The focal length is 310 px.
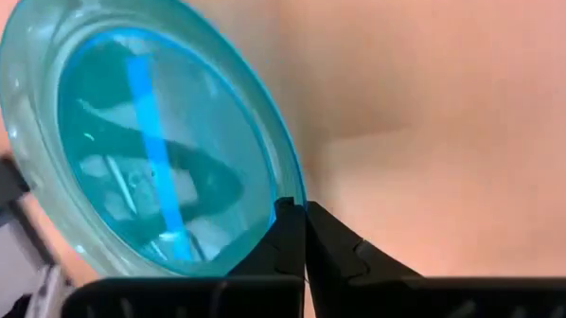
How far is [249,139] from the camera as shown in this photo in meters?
0.122

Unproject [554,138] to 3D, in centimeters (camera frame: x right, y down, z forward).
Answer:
(8.4, -0.6, 9.6)

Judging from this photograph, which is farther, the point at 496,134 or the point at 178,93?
the point at 178,93

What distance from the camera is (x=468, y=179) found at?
0.108 meters

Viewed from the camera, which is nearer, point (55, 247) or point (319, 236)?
point (319, 236)

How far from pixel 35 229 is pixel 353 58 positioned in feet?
0.737

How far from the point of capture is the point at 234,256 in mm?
140

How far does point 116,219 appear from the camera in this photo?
155 millimetres

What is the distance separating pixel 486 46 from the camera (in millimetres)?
91

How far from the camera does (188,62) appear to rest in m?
0.116

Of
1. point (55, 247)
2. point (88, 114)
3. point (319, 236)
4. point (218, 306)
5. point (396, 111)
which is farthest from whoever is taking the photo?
point (55, 247)

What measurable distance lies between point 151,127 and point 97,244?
83 millimetres

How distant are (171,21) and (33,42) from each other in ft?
0.228

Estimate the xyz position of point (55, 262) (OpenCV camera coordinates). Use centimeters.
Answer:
(-15.9, 7.3, 21.0)

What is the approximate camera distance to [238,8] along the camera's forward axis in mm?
107

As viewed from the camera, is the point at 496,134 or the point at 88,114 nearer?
the point at 496,134

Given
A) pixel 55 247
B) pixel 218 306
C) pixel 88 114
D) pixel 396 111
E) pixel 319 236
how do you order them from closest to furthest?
pixel 218 306 < pixel 319 236 < pixel 396 111 < pixel 88 114 < pixel 55 247

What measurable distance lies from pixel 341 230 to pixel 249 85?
6.4 cm

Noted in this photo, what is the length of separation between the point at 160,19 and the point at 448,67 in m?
0.101

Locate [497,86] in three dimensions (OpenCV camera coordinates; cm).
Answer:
(6.6, -2.2, 9.4)

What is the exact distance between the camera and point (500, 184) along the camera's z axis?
0.346 ft

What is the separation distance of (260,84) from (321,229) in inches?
2.35

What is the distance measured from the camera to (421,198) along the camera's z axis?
11.5cm
